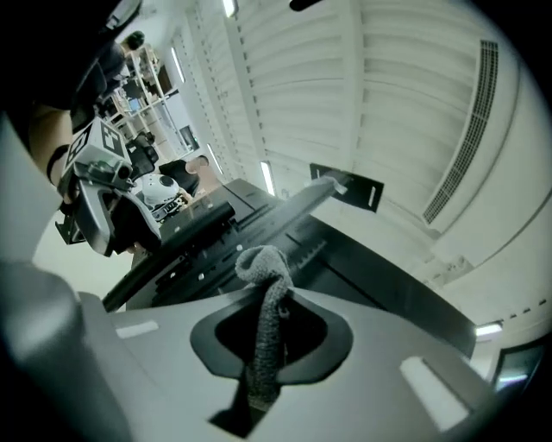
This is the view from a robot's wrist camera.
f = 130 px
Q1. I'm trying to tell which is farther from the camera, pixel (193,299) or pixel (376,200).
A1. pixel (376,200)

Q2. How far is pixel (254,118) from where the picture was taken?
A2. 1.94 metres

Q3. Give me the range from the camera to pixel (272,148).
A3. 2.23 metres

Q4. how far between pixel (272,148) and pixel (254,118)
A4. 0.63 metres

